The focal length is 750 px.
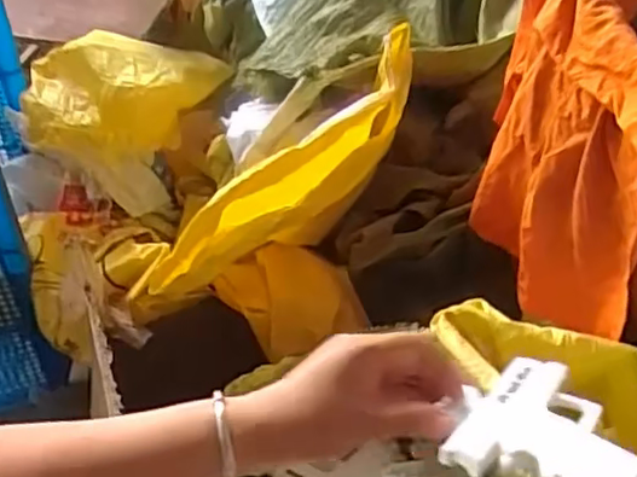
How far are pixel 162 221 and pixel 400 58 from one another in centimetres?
48.2

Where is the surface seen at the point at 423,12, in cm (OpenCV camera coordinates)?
(17.9, -38.5, 125.1)

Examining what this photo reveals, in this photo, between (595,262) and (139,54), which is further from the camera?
(139,54)

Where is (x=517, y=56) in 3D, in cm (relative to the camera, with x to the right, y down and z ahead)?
(26.4, -24.1, 96.8)

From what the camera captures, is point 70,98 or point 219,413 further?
point 70,98

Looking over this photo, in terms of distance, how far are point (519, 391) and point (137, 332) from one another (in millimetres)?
684

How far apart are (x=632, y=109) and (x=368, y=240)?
0.458m

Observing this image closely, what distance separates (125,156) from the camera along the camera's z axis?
1.125 meters

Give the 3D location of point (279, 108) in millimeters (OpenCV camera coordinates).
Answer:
(-59, -201, 1143)

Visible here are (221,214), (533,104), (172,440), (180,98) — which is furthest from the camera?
(180,98)

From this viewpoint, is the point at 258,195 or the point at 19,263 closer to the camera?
the point at 258,195

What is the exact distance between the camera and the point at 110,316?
105.2 centimetres

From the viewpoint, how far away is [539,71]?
0.853 meters

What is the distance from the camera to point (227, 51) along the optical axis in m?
1.458

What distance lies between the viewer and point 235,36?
140.3cm

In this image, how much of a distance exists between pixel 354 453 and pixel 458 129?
1.925ft

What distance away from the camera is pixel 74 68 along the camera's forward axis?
115.7 centimetres

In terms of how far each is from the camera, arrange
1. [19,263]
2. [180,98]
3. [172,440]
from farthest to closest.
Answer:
[180,98] > [19,263] > [172,440]

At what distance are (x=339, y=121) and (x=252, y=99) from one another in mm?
318

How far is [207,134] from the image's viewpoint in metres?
1.306

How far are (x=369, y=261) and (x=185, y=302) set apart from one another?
272 millimetres

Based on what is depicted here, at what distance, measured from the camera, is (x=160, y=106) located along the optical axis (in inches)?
47.16

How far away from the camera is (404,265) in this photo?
3.624 feet
